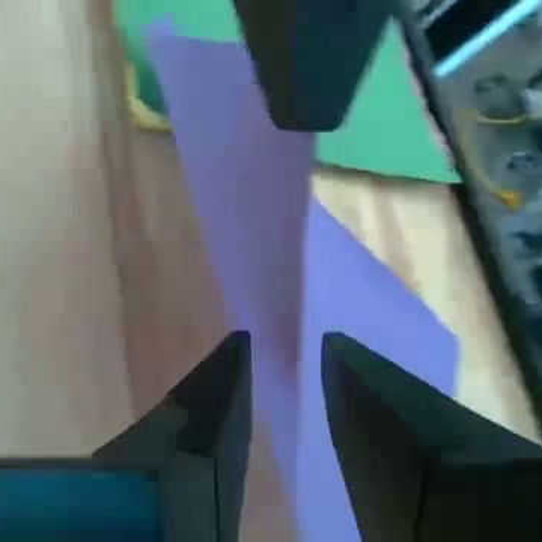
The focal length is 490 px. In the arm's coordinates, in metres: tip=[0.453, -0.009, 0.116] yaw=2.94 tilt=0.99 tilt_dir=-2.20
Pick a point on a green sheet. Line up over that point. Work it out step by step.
Green sheet: at (384, 143)
Going straight down, the gripper lands at: (114, 440)
Gap right in the picture ≈ 0.191 m
Gap up in the picture ≈ 0.252 m
Picture right, in the arm's axes = (cos(yaw), sin(yaw)) = (cos(2.94), sin(2.94)) = (-0.980, 0.200)
Picture up, in the arm's axes = (-sin(yaw), cos(yaw)) = (-0.200, -0.980)
Move = gap right × picture right + gap up × picture up = 0.191 × (-0.980, 0.200) + 0.252 × (-0.200, -0.980) = (-0.238, -0.209) m
New position = tip + move = (0.453, -0.009) + (-0.238, -0.209) = (0.215, -0.218) m
Length of the move = √((-0.238)² + (-0.209)²) = 0.317 m
Lined up before the move (within 0.02 m)? 0.317 ≥ 0.02, so no
